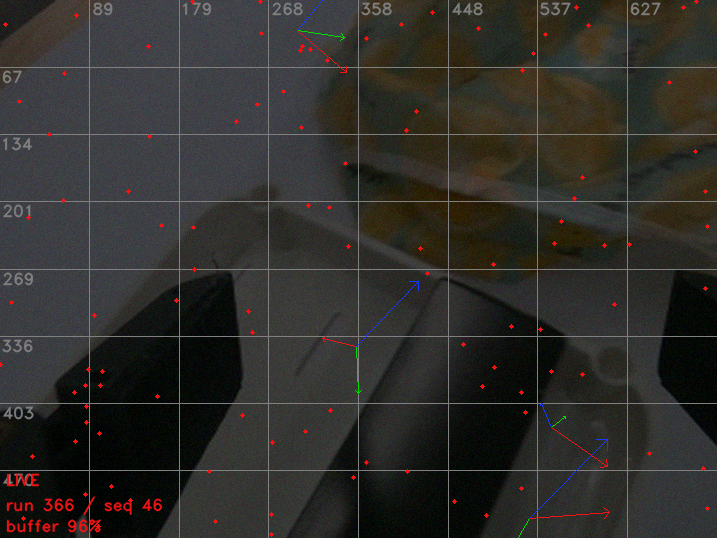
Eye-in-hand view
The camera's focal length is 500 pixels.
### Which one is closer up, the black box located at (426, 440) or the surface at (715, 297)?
The surface at (715, 297)

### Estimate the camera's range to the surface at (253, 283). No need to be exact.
25cm

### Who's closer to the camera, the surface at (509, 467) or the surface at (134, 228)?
The surface at (509, 467)

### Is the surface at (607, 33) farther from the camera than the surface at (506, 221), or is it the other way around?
The surface at (607, 33)

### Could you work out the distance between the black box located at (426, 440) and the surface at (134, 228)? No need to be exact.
21cm

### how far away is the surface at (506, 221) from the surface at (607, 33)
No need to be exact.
20cm

